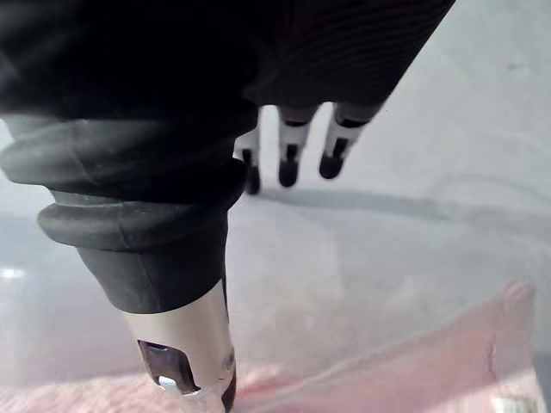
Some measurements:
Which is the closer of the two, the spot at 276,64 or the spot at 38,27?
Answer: The spot at 38,27.
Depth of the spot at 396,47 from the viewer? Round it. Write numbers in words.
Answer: Seven centimetres.
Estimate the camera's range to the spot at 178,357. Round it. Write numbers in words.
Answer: Eight centimetres.
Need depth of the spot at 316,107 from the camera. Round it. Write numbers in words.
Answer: Ten centimetres.
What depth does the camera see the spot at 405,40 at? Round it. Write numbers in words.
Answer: Six centimetres.
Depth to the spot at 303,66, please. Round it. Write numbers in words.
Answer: Seven centimetres.
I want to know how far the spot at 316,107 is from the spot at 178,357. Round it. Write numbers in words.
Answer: Ten centimetres.
